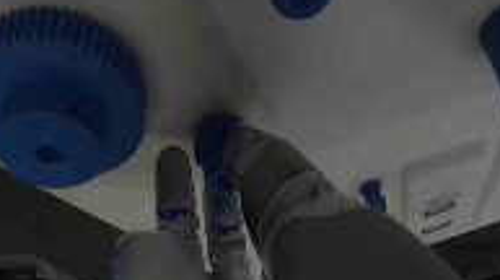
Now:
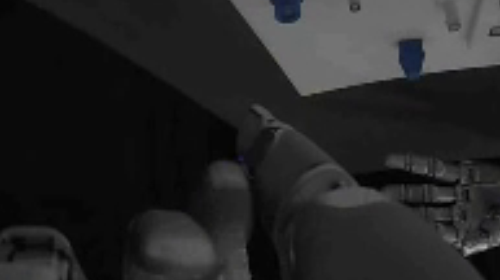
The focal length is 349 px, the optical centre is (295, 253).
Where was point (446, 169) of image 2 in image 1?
out of view
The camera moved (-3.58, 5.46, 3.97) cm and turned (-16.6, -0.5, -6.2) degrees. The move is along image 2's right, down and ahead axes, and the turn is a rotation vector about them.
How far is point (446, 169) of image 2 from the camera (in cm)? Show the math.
In image 1: out of view, so can't triangulate
Depth by eye ≈ 40.2 cm
